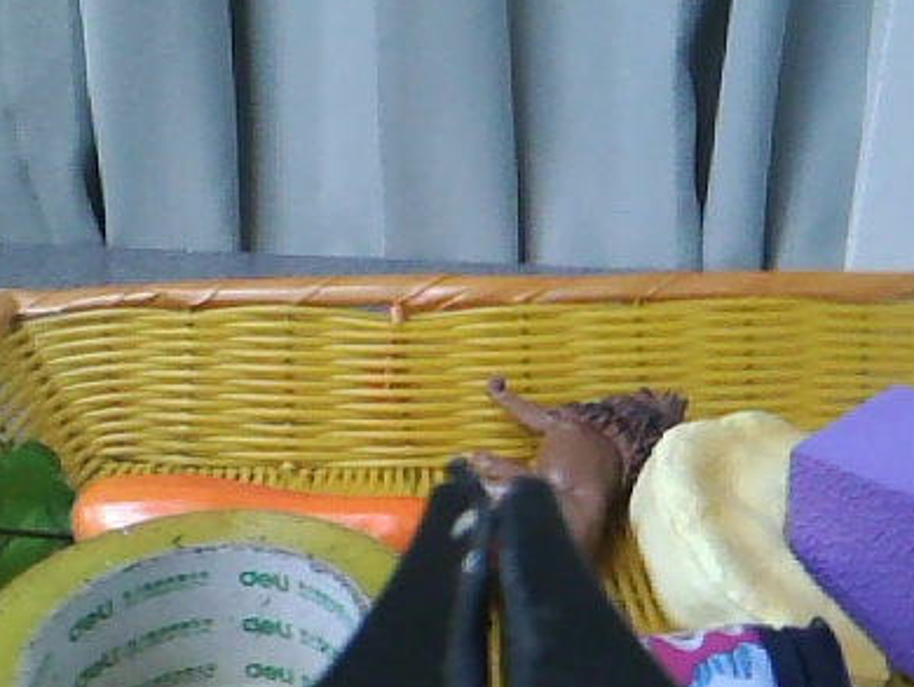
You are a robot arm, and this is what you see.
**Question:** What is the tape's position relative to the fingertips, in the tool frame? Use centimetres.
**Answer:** 9.1 centimetres left, 13.0 centimetres down and 15.7 centimetres forward

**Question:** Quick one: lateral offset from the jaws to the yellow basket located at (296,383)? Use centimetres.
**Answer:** 6.9 centimetres left

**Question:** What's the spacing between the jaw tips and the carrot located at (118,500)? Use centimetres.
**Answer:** around 25.9 centimetres

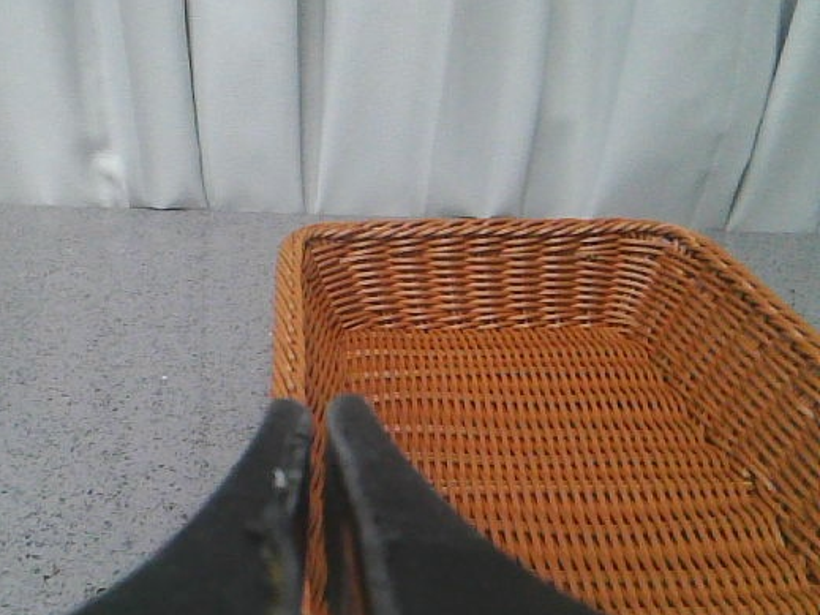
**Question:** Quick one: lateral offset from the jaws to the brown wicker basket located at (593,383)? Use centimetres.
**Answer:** 14.9 centimetres right

